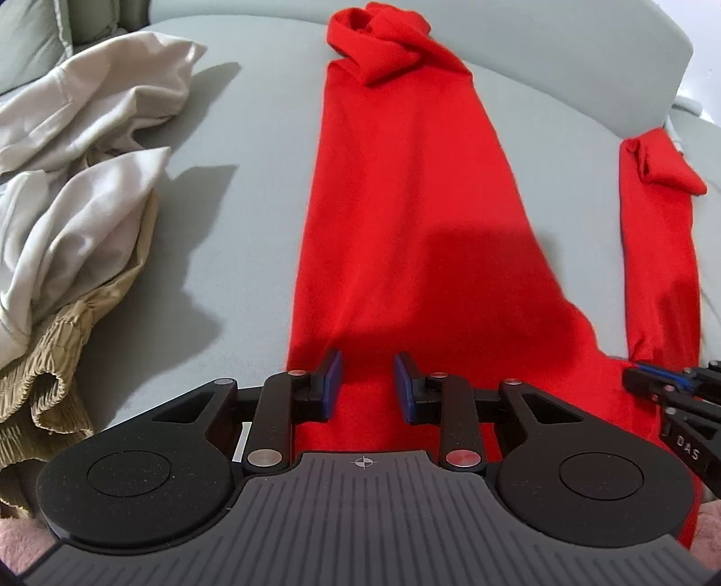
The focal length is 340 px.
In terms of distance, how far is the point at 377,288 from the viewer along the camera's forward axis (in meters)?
0.167

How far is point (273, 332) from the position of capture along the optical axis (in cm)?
14.3

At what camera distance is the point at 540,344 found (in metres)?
0.173

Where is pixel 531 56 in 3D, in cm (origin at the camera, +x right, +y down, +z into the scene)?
(21.3, -29.3, 31.4)

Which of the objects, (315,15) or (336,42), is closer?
(336,42)

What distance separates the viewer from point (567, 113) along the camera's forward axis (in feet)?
0.982

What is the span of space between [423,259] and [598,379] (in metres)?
0.140

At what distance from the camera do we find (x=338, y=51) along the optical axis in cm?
25.5

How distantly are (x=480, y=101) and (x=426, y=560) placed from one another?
307 millimetres

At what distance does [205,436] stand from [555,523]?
0.073m

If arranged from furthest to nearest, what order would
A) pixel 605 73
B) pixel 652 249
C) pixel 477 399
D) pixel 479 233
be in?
pixel 605 73 > pixel 652 249 > pixel 479 233 > pixel 477 399

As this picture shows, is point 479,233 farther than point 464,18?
No

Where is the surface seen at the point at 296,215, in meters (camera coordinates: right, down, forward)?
(-0.037, -0.037, 0.173)

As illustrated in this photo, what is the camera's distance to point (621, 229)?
9.18 inches

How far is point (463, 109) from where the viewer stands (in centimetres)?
23.9

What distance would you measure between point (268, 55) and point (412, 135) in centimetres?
16.2

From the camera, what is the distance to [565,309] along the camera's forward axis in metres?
0.184

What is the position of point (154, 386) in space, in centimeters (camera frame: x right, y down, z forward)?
(-9.1, 4.4, 11.9)

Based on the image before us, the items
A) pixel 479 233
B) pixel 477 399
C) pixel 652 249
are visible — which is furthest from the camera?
pixel 652 249

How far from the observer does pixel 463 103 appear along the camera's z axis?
9.54 inches

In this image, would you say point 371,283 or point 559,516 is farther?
point 371,283

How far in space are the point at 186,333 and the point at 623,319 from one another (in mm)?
278

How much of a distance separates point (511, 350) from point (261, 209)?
0.155m
